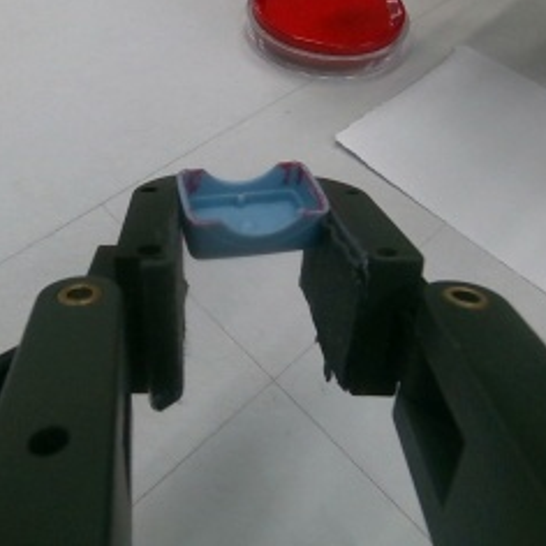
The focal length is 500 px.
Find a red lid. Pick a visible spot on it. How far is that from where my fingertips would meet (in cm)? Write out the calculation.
Where the fingertips would meet: at (232, 246), depth ~ 10.8 cm
Red lid: at (327, 21), depth ~ 24.2 cm
Ahead = object depth - fingertip depth = 24.2 - 10.8 = 13.4 cm
Right of the fingertips ~ 5.2 cm
Down from the fingertips ~ -11.5 cm
Total distance = sqrt(ahead**2 + right**2 + down**2) = sqrt(13.4**2 + 5.2**2 + (-11.5)**2) = 18.4 cm
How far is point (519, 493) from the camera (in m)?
0.05
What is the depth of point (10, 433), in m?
0.06
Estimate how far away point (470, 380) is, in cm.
6.4
